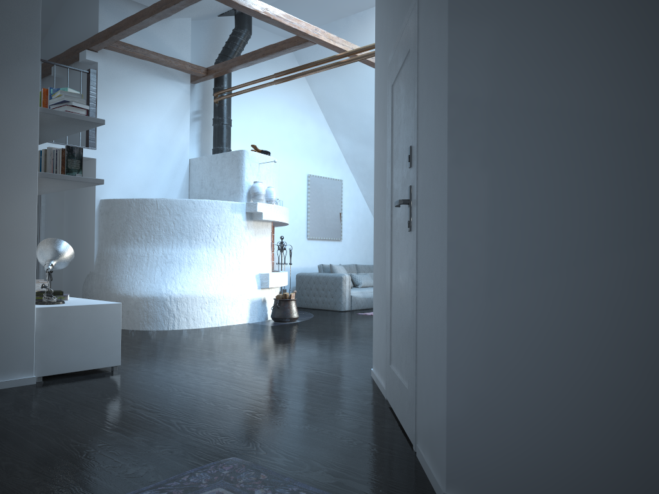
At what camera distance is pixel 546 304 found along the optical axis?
5.76ft

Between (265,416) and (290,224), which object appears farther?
(290,224)

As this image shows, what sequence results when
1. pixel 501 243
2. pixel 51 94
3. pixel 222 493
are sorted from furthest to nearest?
pixel 51 94
pixel 222 493
pixel 501 243

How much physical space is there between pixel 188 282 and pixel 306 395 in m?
3.74

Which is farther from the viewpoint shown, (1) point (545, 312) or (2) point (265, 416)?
(2) point (265, 416)

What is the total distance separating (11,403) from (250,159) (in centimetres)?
493

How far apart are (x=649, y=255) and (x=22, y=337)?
368 centimetres

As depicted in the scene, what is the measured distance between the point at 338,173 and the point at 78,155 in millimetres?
7352

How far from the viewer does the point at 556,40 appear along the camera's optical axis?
5.75 feet

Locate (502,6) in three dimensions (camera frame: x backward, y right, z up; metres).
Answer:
(-1.87, 0.57, 0.79)

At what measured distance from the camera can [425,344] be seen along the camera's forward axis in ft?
7.67

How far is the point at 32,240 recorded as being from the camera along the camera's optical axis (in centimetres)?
381

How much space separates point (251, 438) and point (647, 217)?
1946mm

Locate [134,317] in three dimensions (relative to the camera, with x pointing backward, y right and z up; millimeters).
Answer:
(-6683, -2280, -825)

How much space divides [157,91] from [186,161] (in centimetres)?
103

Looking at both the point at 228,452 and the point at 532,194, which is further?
the point at 228,452

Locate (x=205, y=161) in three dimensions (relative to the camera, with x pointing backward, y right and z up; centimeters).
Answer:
(-813, -176, 122)

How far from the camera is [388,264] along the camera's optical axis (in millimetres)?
3414

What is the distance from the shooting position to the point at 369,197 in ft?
38.3

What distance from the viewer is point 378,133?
157 inches

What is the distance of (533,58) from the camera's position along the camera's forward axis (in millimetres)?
1800

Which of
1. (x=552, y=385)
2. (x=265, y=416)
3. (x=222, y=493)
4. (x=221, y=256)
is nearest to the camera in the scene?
(x=552, y=385)

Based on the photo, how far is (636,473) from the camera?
158 cm
